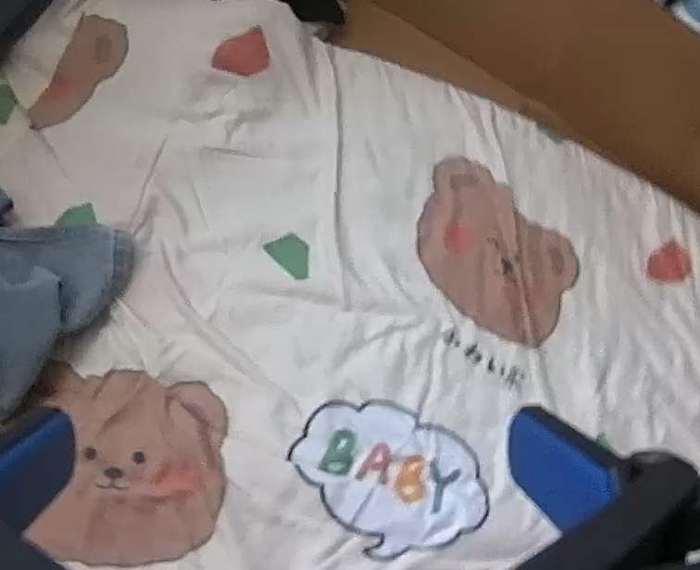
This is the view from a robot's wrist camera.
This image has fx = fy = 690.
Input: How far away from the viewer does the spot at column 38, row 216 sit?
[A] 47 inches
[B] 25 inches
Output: B
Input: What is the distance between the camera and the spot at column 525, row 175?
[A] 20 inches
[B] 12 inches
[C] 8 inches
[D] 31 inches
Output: D
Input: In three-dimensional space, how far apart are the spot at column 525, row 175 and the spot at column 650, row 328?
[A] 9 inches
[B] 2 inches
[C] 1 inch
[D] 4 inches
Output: A
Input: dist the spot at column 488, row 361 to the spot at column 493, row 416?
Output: 2 inches.
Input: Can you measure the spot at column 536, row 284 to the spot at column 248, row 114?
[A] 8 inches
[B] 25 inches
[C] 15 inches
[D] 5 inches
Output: C
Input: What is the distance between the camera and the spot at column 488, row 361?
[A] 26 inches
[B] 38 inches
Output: A
